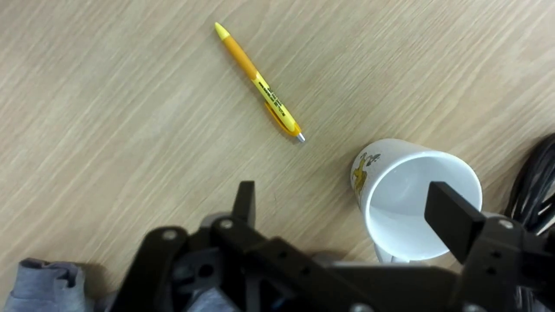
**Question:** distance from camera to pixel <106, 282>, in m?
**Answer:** approximately 0.353 m

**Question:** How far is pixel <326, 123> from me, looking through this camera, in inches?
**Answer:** approximately 12.6 in

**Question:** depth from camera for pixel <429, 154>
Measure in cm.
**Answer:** approximately 23.9 cm

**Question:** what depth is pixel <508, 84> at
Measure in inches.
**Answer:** approximately 12.4 in

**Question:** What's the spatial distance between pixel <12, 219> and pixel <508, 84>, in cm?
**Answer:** approximately 52.3 cm

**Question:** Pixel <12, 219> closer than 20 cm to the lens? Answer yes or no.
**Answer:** no

